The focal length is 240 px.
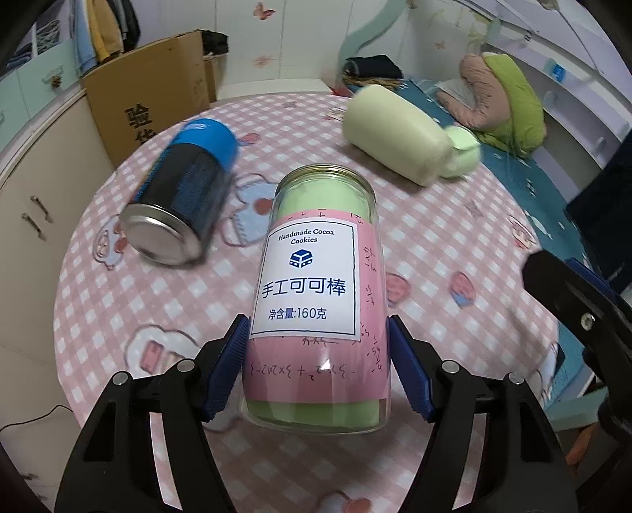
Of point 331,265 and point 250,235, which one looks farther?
point 250,235

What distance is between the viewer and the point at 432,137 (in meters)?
0.188

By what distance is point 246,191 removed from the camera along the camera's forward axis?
21.5 cm

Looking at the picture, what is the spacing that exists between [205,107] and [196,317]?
1130mm

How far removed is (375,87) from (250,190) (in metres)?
0.170

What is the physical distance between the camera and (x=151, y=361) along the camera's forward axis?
126 millimetres

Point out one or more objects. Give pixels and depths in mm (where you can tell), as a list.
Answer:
- clear cookie jar (320, 300)
- round pink checked table (454, 244): 201 mm
- blue lid (209, 139): 163 mm

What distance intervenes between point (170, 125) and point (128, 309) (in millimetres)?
920

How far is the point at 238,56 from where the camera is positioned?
1.058 meters

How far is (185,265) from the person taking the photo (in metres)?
0.168

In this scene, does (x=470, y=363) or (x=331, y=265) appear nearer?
(x=331, y=265)

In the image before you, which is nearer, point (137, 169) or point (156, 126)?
point (137, 169)

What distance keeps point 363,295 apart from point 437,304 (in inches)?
4.10

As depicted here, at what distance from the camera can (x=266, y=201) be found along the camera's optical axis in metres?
0.209

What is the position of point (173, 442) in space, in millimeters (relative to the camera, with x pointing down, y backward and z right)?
(47, -40, -36)

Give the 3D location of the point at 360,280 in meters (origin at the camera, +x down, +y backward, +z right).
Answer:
(0.010, -0.099, 0.018)

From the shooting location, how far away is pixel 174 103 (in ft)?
2.182

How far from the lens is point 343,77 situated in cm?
121.8
